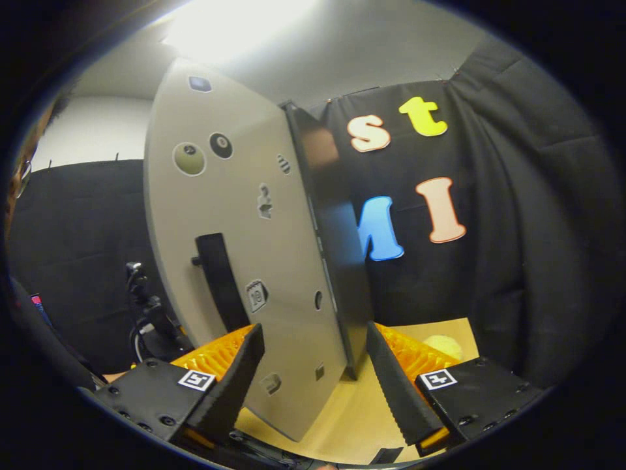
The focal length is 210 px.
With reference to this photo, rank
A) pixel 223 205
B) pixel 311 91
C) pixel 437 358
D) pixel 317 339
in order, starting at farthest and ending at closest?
1. pixel 311 91
2. pixel 317 339
3. pixel 223 205
4. pixel 437 358

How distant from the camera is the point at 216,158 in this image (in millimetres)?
237

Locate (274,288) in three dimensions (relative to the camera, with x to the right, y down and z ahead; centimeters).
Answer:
(-5.7, 8.9, 29.6)

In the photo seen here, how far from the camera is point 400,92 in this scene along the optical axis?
823 millimetres

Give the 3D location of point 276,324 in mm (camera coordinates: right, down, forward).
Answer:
(-54, 150, 282)

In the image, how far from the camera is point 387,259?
0.924m

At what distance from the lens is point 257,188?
1.002 feet

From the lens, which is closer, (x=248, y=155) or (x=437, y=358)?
(x=437, y=358)

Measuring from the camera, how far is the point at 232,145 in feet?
0.877

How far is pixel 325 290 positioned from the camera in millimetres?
450

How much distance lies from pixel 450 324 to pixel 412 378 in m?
0.864

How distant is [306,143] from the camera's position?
0.457 meters

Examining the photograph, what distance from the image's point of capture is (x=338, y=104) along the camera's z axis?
96.9 centimetres

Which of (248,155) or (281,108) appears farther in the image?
(281,108)

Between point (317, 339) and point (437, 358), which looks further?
point (317, 339)

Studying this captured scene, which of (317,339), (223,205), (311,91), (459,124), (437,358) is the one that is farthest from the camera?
(311,91)

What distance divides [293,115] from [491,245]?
3.197 ft

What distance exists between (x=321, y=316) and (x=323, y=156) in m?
0.472

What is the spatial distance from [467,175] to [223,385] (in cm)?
107.6

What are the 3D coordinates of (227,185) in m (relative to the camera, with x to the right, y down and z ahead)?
(-0.111, -0.073, 0.251)

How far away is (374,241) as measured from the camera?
0.937 meters

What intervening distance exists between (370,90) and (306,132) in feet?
2.699

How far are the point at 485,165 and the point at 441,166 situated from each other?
0.236 metres
